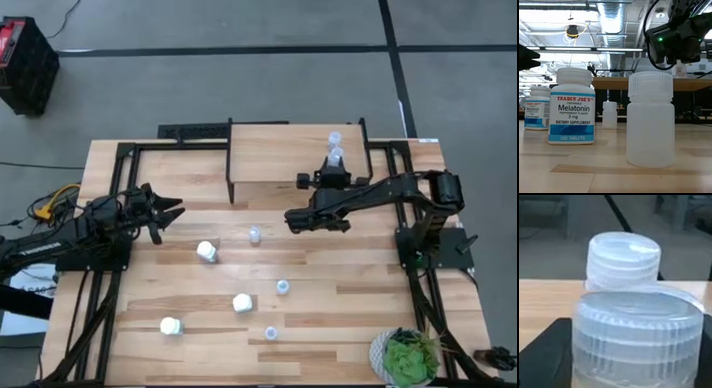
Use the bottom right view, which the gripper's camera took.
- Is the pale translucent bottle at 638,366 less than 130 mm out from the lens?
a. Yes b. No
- a
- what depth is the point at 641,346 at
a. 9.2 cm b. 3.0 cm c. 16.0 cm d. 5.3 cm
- a
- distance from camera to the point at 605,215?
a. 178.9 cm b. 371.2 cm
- b
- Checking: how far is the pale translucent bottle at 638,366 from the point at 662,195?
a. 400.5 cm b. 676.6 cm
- a
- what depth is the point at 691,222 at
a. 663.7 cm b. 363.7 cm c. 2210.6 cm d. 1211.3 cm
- b
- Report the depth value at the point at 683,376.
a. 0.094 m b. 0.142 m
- a
